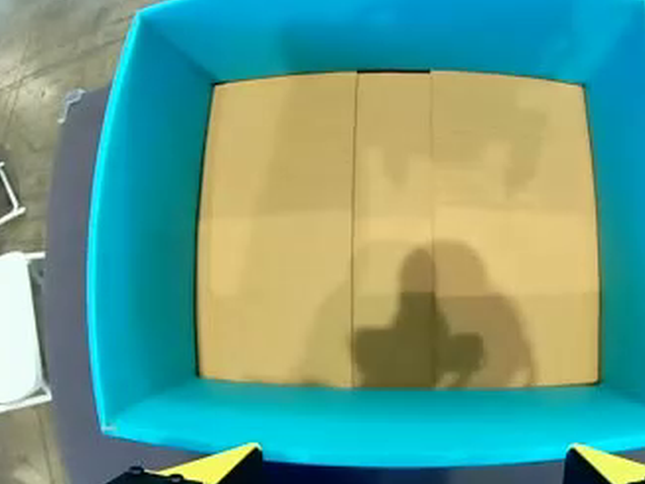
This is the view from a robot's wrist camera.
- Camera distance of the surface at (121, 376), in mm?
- Around 254 millimeters
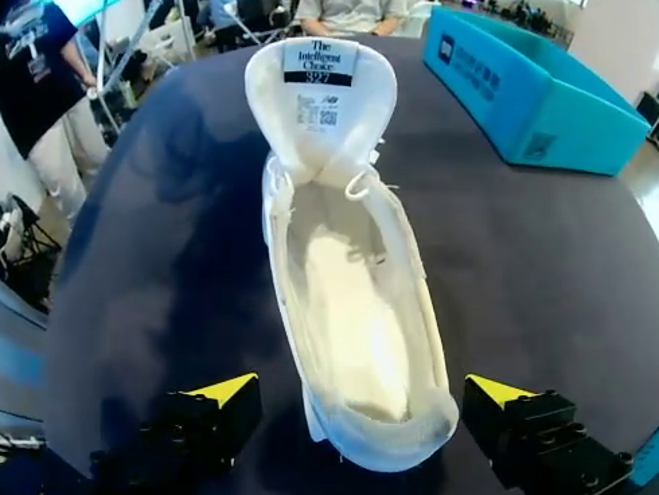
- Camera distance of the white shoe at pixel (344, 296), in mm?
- Around 214 millimeters
